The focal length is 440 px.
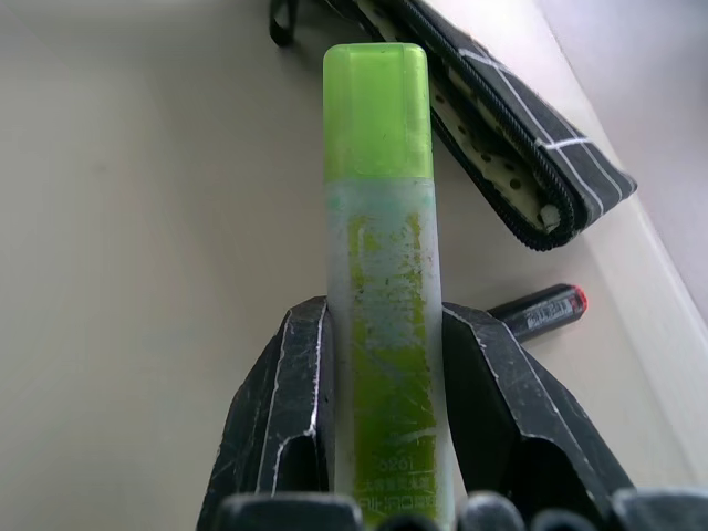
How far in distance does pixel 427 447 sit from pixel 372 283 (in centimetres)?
3.3

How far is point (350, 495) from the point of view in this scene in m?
0.083

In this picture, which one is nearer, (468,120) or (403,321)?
(403,321)

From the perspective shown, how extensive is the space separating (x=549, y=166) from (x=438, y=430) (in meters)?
0.113

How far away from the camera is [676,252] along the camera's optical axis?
0.238 meters

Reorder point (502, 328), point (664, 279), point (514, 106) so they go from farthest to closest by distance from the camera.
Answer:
1. point (664, 279)
2. point (514, 106)
3. point (502, 328)

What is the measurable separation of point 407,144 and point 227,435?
6.6 cm

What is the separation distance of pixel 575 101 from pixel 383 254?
0.244 metres

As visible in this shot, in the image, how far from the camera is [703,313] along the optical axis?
0.740 ft

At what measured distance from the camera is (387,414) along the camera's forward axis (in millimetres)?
84

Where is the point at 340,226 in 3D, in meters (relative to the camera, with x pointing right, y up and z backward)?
(-0.002, 0.008, -0.091)

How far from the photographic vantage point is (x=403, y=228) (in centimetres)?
9.0

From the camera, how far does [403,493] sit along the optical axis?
0.082 metres

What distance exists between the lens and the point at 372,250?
8.9cm

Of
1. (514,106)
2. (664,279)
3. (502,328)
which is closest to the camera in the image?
(502,328)

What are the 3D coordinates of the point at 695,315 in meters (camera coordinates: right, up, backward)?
(0.181, -0.026, -0.224)

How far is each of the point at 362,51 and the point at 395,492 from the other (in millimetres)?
92

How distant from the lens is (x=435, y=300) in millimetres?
89

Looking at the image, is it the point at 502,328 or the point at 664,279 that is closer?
the point at 502,328

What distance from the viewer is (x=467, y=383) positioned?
0.075m

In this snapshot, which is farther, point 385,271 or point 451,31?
point 451,31

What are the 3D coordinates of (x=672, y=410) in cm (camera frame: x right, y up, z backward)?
(14.9, -6.7, -19.8)

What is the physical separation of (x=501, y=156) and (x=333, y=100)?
10.6 cm
